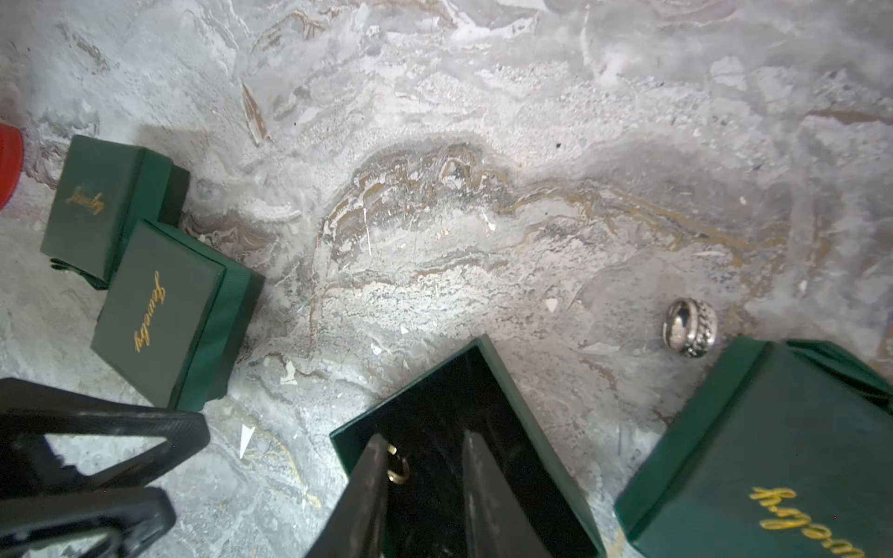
**What's the sideways correction so the jaws line up with the dark green box located at (764, 475)? Answer in m.**
Right: 0.119 m.

**camera view, up or down, to get the fingers pointed at the dark green box located at (764, 475)**
Down.

**tcp to the dark green box located at (764, 475) along the approach axis, how far
Answer in m.**
Roughly 0.008 m.

